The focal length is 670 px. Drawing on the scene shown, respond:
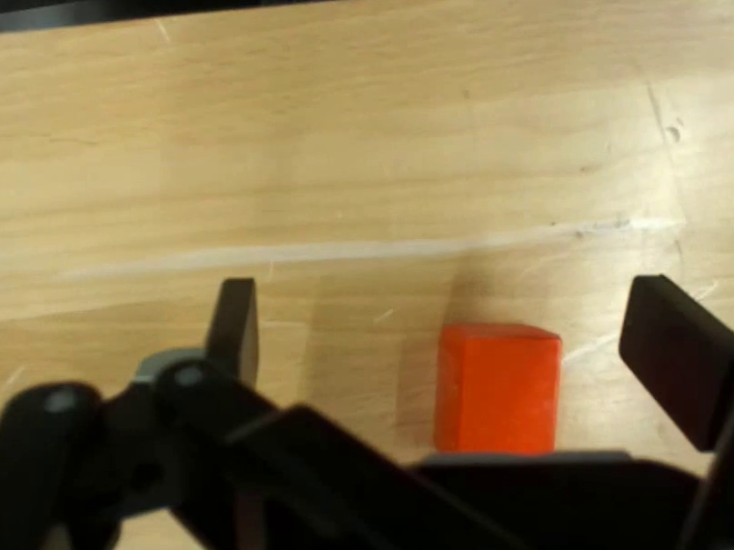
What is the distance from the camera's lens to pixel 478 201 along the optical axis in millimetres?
193

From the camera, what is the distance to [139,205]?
178 millimetres

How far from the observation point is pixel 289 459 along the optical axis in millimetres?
85

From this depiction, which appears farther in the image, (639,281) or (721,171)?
(721,171)

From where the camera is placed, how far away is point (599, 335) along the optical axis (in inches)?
7.94

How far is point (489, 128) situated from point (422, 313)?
0.056 m

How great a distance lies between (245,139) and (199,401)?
0.314ft

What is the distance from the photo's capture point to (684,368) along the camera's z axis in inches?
5.49

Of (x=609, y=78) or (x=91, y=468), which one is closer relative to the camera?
(x=91, y=468)

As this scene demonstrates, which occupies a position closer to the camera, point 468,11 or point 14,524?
point 14,524

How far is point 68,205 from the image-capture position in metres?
0.175

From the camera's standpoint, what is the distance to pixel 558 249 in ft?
0.649

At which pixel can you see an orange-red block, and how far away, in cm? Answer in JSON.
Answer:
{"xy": [498, 388], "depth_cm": 17.3}

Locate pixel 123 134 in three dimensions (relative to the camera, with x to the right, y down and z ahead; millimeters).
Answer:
(-65, -38, 176)

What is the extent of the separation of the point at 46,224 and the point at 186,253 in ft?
0.121

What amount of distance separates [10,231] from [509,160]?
13.8 cm

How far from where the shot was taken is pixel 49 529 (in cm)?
7.8

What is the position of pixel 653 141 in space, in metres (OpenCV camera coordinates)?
(0.084, -0.039, 0.200)
